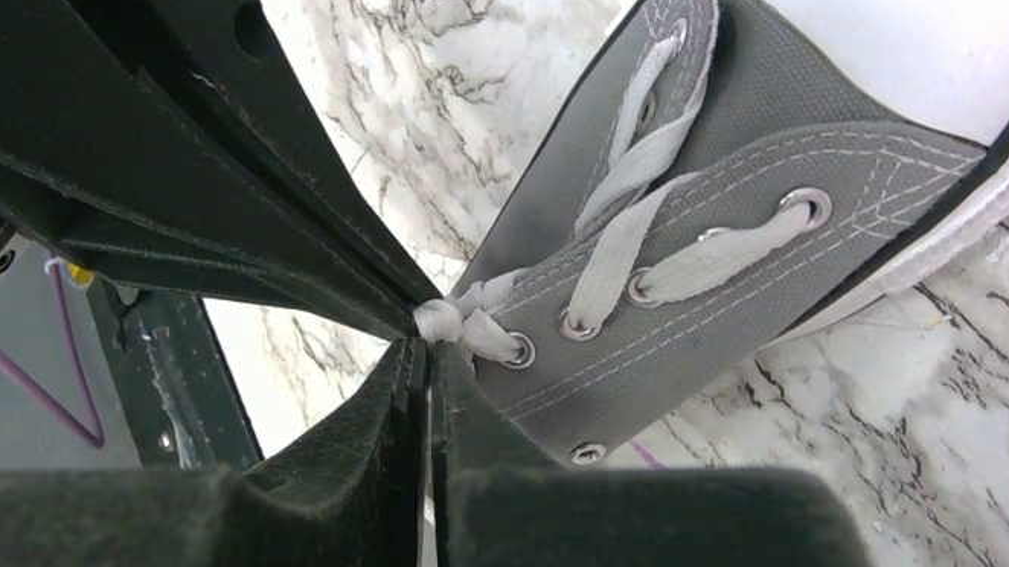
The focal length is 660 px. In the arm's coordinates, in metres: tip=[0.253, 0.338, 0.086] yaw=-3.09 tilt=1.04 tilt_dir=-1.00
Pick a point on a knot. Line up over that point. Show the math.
Knot: pixel (438, 317)
Where the gripper would land: (590, 323)
Error right in the image ~ 0.001 m
Error up in the image ~ 0.007 m
Image right, in the arm's axes = (cos(yaw), sin(yaw)) = (cos(-3.09), sin(-3.09)) = (-0.999, -0.052)
Image up, in the arm's axes = (-sin(yaw), cos(yaw)) = (0.052, -0.999)
Move = error right * image right + error up * image up = 0.001 * (-0.999, -0.052) + 0.007 * (0.052, -0.999) = (-0.001, -0.007) m
Goal = tip + move = (0.253, 0.338) + (-0.001, -0.007) = (0.252, 0.331) m
Distance to move = sqrt((-0.001)**2 + (-0.007)**2) = 0.007 m
Lined up already (within 0.02 m)? 0.007 < 0.02, so yes
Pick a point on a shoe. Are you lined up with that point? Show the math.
Shoe: pixel (832, 99)
Where the gripper would land: (590, 323)
Error right in the image ~ 0.076 m
Error up in the image ~ 0.049 m
Image right, in the arm's axes = (cos(yaw), sin(yaw)) = (cos(-3.09), sin(-3.09)) = (-0.999, -0.052)
Image up, in the arm's axes = (-sin(yaw), cos(yaw)) = (0.052, -0.999)
Move = error right * image right + error up * image up = 0.076 * (-0.999, -0.052) + 0.049 * (0.052, -0.999) = (-0.073, -0.053) m
Goal = tip + move = (0.253, 0.338) + (-0.073, -0.053) = (0.180, 0.285) m
Distance to move = sqrt((-0.073)**2 + (-0.053)**2) = 0.090 m
Lined up (within 0.02 m)? 0.090 >= 0.02, so no
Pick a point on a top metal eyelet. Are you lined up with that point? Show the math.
Top metal eyelet: pixel (811, 195)
Where the gripper would land: (590, 323)
Error right in the image ~ 0.072 m
Error up in the image ~ 0.031 m
Image right, in the arm's axes = (cos(yaw), sin(yaw)) = (cos(-3.09), sin(-3.09)) = (-0.999, -0.052)
Image up, in the arm's axes = (-sin(yaw), cos(yaw)) = (0.052, -0.999)
Move = error right * image right + error up * image up = 0.072 * (-0.999, -0.052) + 0.031 * (0.052, -0.999) = (-0.070, -0.035) m
Goal = tip + move = (0.253, 0.338) + (-0.070, -0.035) = (0.183, 0.303) m
Distance to move = sqrt((-0.070)**2 + (-0.035)**2) = 0.078 m
Lined up (within 0.02 m)? 0.078 >= 0.02, so no
